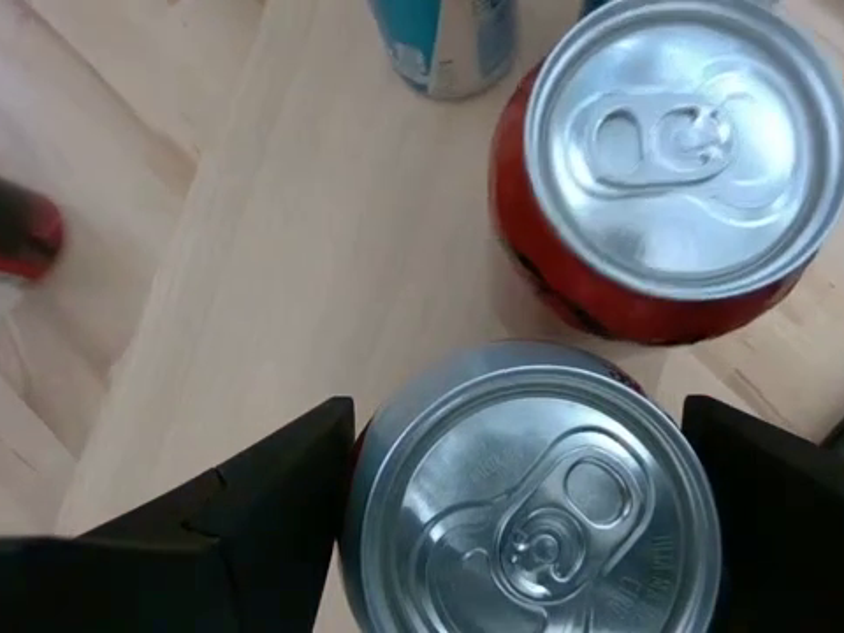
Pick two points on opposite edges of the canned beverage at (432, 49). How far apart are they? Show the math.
Actual span ≈ 4.6 cm
Endpoints: (387, 49), (514, 49)
Span in the image = 514 - 387 = 127 px
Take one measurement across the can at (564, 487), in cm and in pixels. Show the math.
Actual span ≈ 5.4 cm
Endpoints: (352, 487), (707, 487)
Span in the image = 707 - 352 = 355 px
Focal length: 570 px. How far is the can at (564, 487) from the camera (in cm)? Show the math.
Distance from the camera = focal length · actual span / span in the image = 570 · 5.4 / 355 = 8.7 cm
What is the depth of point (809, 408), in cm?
34.7
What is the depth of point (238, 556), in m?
0.06
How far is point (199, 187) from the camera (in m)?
0.23
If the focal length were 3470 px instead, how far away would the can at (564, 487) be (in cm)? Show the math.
Distance from the camera = focal length · actual span / span in the image = 3470 · 5.4 / 355 = 52.8 cm
